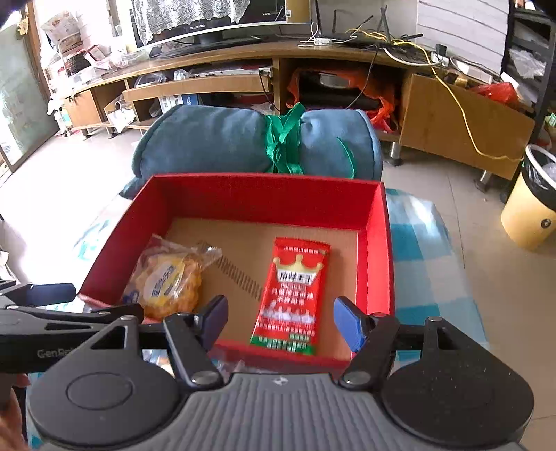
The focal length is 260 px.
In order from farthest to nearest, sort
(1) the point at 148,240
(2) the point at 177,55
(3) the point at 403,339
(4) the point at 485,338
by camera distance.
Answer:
(2) the point at 177,55 > (1) the point at 148,240 > (4) the point at 485,338 > (3) the point at 403,339

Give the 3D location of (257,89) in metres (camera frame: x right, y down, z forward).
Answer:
(-0.070, -0.454, 0.678)

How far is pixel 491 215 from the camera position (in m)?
0.663

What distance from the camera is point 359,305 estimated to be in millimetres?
236

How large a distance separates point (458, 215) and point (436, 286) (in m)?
0.594

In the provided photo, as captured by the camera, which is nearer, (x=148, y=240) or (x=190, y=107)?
(x=148, y=240)

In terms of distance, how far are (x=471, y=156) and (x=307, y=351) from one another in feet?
2.502

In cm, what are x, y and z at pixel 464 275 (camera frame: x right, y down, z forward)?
(21.5, 4.0, 24.7)

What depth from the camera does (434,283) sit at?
0.244 metres

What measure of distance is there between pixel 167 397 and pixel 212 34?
122.5cm

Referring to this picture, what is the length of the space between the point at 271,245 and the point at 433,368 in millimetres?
246

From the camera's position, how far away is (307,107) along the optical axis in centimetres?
73.7

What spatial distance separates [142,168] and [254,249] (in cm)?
19.0

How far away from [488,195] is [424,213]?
72.3cm

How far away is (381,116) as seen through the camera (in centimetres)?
65.5

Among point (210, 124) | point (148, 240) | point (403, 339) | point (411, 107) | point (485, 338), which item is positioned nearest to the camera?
point (403, 339)

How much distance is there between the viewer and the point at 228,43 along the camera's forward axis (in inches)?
29.38

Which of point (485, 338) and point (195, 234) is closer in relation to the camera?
point (485, 338)

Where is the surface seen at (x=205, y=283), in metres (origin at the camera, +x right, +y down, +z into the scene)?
(-0.080, 0.044, 0.265)

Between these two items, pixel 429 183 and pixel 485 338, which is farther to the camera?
pixel 429 183

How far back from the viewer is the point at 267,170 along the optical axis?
1.106 ft

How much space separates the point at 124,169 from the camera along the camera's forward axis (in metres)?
0.954

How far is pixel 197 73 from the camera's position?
722 millimetres
